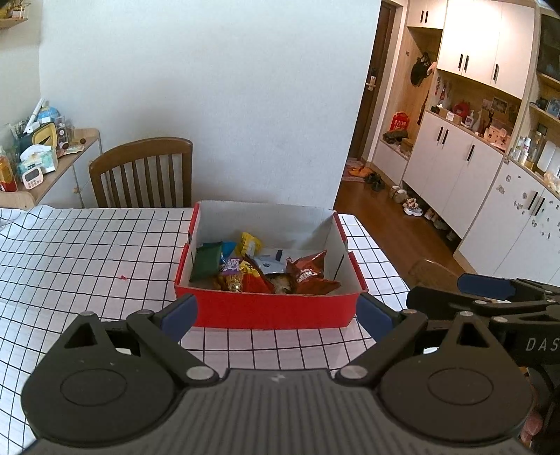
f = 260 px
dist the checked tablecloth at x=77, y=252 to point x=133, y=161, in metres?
about 0.58 m
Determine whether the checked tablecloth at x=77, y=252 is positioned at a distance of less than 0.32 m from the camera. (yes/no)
no
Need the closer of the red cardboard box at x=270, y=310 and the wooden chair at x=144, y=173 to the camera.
the red cardboard box
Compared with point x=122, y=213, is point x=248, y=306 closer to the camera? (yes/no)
yes
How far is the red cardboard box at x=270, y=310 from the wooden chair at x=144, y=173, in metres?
about 0.92 m
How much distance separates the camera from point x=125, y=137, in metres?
about 1.02 m
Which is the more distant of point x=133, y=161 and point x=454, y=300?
point x=133, y=161
